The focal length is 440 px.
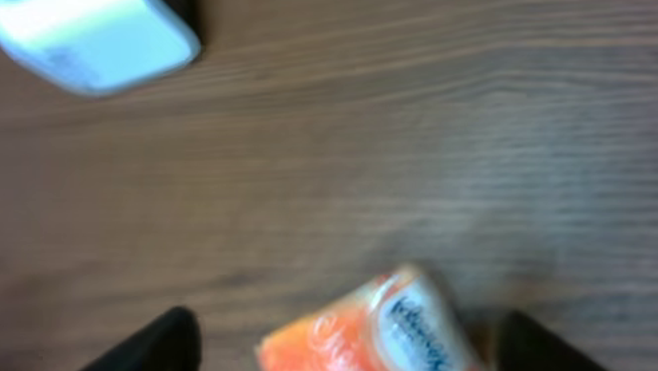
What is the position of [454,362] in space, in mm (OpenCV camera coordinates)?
(44, 61, 150)

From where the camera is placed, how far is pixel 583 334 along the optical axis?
6.23 inches

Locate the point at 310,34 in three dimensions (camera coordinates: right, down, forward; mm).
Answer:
(-9, -79, 224)

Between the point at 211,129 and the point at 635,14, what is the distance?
205mm

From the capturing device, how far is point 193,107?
246 mm

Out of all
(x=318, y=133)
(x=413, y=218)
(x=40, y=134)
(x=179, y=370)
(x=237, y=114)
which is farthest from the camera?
(x=40, y=134)

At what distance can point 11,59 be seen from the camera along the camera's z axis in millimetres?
318

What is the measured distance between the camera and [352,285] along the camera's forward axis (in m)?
0.20

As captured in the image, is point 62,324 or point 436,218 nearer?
point 436,218

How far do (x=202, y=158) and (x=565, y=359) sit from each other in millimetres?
205

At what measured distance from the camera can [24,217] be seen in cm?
28.5

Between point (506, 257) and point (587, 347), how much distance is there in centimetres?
4.2

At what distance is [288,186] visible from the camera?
0.21 m

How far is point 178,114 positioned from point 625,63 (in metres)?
0.22

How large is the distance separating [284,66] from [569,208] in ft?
0.49

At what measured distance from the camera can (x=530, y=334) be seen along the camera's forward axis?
0.08 m

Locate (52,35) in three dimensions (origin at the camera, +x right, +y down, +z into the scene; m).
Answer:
(-0.136, -0.074, 0.217)

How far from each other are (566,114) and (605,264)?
6.1cm

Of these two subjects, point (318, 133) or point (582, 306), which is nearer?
point (582, 306)

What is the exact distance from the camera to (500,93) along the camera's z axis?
182 millimetres

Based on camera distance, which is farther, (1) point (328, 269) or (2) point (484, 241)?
(1) point (328, 269)

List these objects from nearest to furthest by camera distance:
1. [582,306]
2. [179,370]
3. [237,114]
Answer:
[179,370], [582,306], [237,114]

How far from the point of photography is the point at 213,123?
0.24 metres
